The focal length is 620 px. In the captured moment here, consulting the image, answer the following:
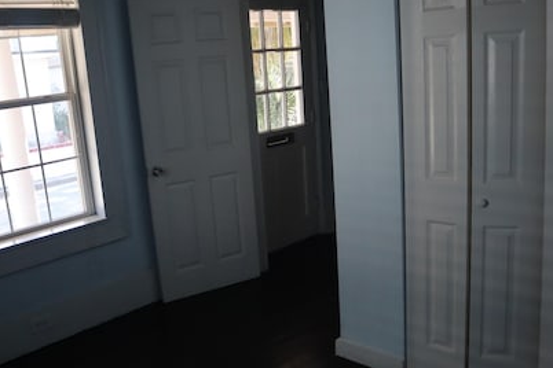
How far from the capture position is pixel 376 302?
319 cm

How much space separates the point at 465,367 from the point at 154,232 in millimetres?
2190

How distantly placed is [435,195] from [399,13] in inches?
32.7

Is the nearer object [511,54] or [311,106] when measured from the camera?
[511,54]

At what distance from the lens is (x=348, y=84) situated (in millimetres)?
3031

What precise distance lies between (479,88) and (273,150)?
255 cm

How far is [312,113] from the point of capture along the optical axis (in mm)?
5389

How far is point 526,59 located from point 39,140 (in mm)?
2663

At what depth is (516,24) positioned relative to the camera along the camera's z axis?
2565 mm

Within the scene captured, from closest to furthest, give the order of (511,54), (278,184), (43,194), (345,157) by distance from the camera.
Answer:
(511,54) → (345,157) → (43,194) → (278,184)

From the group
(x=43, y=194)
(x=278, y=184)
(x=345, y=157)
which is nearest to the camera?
(x=345, y=157)

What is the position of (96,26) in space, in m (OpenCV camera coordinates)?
(-1.11, -0.97, 3.81)

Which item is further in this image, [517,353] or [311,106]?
[311,106]

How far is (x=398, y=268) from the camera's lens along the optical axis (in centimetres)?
307

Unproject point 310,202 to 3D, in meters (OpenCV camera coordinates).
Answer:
(0.29, 0.16, 5.48)

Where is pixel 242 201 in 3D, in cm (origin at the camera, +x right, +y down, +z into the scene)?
(-25, 13, 453)

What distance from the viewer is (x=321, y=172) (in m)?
5.51

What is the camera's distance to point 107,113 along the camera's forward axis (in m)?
3.92

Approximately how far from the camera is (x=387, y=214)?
10.0 feet

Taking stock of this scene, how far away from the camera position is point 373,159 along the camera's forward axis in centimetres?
304

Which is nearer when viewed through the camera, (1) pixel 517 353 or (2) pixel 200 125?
(1) pixel 517 353

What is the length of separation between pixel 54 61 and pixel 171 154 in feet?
3.14

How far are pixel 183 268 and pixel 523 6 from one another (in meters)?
2.73
